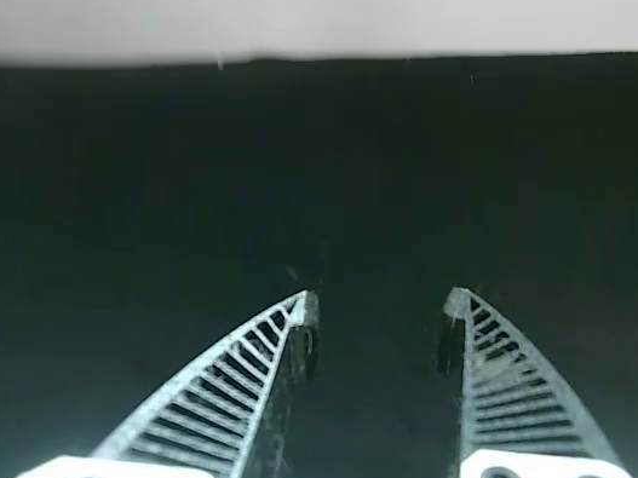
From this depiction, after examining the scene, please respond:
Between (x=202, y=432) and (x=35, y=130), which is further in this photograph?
(x=35, y=130)

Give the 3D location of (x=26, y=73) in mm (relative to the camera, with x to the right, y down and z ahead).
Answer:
(-308, -175, 586)

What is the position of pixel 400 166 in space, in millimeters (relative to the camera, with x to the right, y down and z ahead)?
(61, -55, 411)

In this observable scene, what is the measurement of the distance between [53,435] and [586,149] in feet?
1.291

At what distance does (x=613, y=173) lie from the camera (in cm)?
35.8

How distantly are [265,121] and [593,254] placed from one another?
28.5 centimetres

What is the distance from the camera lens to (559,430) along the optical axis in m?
0.089

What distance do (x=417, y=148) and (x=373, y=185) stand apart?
0.156ft

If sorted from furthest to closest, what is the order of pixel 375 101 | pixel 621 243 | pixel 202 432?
1. pixel 375 101
2. pixel 621 243
3. pixel 202 432

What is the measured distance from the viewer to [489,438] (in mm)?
90

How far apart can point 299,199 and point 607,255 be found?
212mm

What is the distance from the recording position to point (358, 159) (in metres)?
0.424

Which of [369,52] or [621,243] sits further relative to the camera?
[369,52]

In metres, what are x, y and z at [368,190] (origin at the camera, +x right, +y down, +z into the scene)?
(0.037, -0.036, 0.403)

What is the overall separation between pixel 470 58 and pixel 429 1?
0.063 metres

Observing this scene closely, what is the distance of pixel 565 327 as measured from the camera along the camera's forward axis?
1.021 ft

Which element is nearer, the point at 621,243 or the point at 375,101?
the point at 621,243

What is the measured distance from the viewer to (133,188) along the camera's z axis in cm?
46.9

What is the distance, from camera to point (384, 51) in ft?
1.567

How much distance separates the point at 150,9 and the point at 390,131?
0.769ft

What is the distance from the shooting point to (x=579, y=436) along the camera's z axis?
0.087 meters

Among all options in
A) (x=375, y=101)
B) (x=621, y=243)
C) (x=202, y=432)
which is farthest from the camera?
(x=375, y=101)

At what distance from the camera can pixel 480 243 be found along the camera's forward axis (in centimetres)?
35.7
